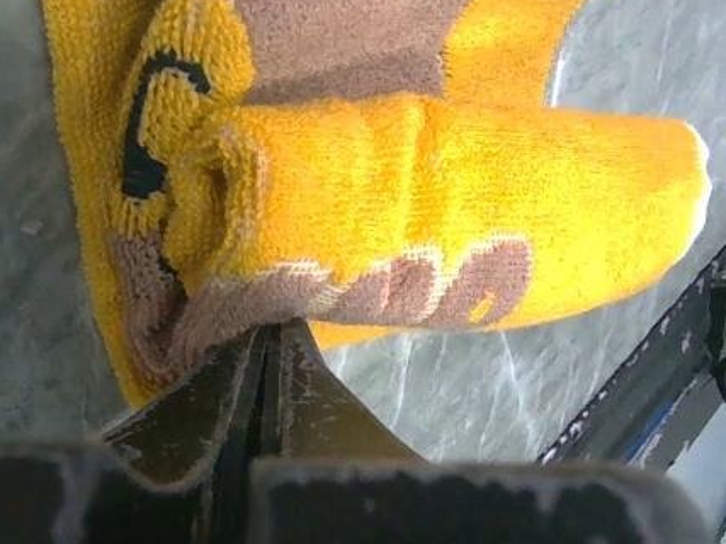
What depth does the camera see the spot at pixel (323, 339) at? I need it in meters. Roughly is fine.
0.16
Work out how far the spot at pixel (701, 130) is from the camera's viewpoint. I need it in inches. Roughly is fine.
13
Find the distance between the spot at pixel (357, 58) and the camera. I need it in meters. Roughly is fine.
0.13
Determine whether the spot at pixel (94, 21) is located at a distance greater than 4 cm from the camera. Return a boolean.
true
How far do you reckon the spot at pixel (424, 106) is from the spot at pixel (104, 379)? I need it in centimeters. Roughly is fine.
8
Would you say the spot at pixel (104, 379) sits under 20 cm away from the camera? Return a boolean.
true
